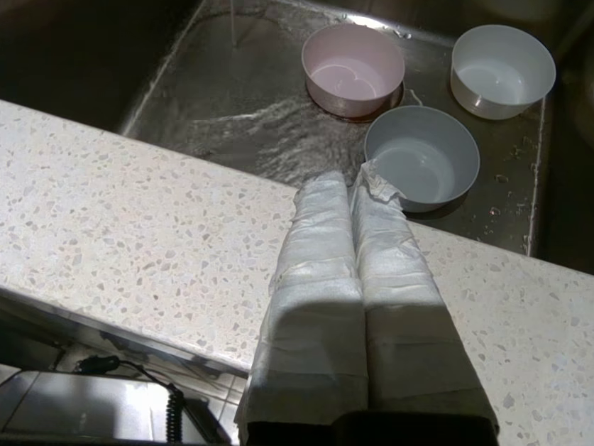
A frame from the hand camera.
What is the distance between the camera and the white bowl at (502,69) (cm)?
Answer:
54.5
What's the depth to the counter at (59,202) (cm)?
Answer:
23.9
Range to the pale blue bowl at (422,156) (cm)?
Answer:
50.9
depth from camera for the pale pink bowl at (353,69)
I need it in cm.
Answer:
55.8
